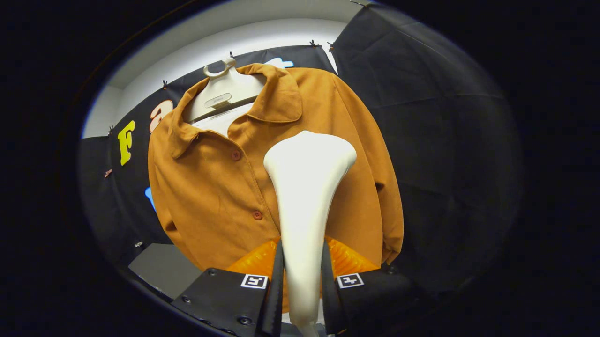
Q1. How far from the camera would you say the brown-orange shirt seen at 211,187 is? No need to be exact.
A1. ~20 cm

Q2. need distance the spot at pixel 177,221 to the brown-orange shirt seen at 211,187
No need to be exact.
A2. ~11 cm

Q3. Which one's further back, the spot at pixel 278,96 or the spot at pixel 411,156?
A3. the spot at pixel 411,156

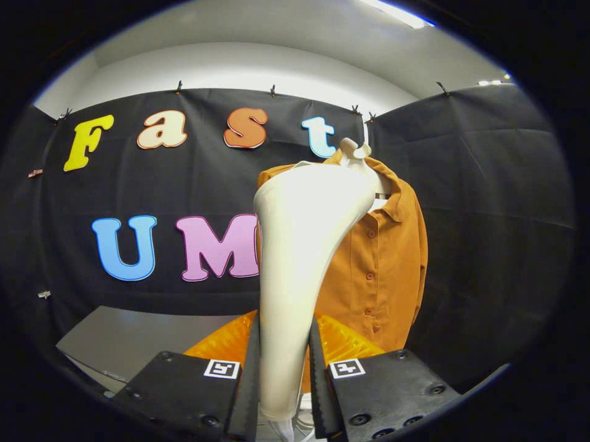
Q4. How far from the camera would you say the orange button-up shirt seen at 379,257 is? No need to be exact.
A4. ~39 cm

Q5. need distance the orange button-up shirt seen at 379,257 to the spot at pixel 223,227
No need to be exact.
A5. ~64 cm

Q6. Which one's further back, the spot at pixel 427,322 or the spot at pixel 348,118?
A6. the spot at pixel 348,118

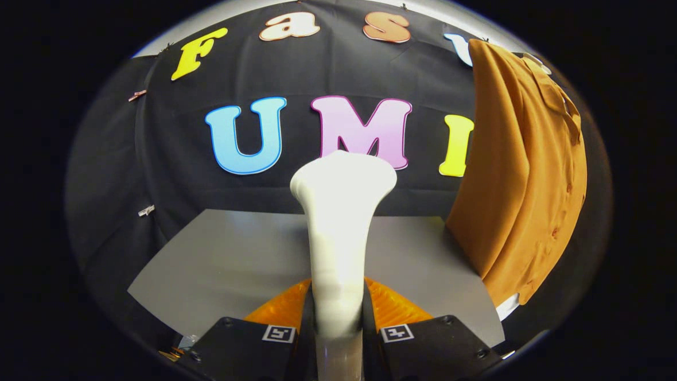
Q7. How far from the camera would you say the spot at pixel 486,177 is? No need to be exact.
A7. ~18 cm

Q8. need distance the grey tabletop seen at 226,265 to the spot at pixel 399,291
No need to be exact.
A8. ~25 cm

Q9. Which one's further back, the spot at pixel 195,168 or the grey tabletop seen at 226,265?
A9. the spot at pixel 195,168

